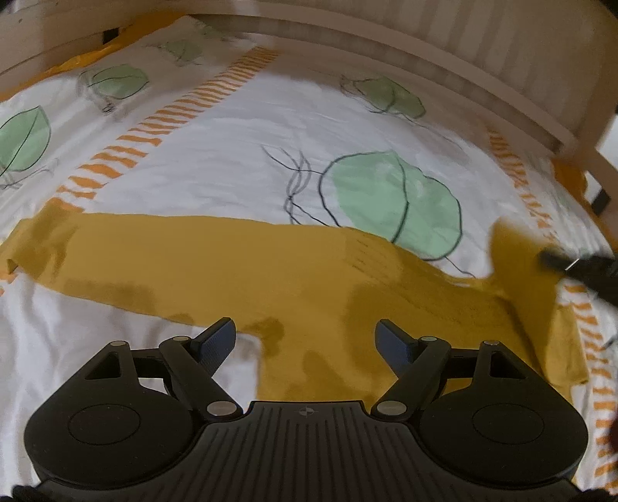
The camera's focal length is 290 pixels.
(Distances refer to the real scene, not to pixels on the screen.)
<question>I want to know how far the spot at (348, 93) is from the spot at (455, 195).</question>
<answer>About 42.5cm.</answer>
<question>Does this frame include the bedsheet?</question>
<answer>yes</answer>
<question>Is there a mustard-yellow knit sweater in view?</question>
<answer>yes</answer>
<question>How far away does the spot at (162, 80) sit from the point where this was shot?</question>
<answer>Looks like 51.0cm.</answer>
<question>Is the pale wooden slatted bed rail at (425, 58) less than 170cm away from where the picture was taken?</question>
<answer>yes</answer>
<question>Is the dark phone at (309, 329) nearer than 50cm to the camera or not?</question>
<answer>No dark phone in view, so I can't say.</answer>
